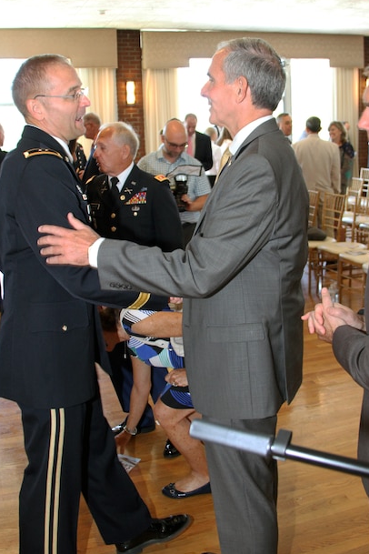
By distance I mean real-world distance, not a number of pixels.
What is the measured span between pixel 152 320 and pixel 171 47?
9.69 metres

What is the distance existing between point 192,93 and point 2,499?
10.4m

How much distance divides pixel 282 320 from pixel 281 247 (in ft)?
0.70

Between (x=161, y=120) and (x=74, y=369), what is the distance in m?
10.2

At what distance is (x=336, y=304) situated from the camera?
62.7 inches

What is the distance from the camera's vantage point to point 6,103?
37.4ft

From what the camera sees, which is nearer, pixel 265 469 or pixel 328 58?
pixel 265 469

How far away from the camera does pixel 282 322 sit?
5.73 feet

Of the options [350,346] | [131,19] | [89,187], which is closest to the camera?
[350,346]

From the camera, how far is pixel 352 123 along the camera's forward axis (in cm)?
1318

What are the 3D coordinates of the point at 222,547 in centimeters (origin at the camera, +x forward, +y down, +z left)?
(187, 81, -11)

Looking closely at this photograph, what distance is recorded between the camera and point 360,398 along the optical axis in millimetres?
3796

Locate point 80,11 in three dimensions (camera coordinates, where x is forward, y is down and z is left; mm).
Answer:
(8962, -3985, 1565)

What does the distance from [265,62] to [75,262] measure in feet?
2.53

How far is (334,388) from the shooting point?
156 inches

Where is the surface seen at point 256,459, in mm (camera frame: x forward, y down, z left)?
(1793, 531, -211)

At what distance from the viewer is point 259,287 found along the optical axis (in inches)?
66.5

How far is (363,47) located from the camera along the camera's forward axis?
41.1 ft

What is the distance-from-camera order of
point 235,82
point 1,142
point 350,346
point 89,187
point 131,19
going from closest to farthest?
point 350,346, point 235,82, point 89,187, point 1,142, point 131,19

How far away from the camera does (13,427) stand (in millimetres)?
3660

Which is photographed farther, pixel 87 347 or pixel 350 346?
pixel 87 347

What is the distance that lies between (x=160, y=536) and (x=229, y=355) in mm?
1181

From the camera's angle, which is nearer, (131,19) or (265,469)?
(265,469)
